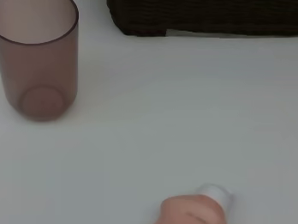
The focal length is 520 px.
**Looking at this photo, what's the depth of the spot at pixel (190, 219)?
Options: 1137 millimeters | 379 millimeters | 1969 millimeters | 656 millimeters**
379 millimeters

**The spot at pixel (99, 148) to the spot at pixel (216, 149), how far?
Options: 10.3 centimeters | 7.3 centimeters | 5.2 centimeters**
10.3 centimeters

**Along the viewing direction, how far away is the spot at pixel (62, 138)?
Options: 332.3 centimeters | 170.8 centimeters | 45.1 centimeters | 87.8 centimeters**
45.1 centimeters

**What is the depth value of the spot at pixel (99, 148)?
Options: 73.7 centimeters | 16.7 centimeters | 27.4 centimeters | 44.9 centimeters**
44.9 centimeters

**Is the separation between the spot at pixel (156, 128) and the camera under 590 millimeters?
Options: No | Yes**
Yes

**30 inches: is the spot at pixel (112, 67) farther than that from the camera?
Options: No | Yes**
No

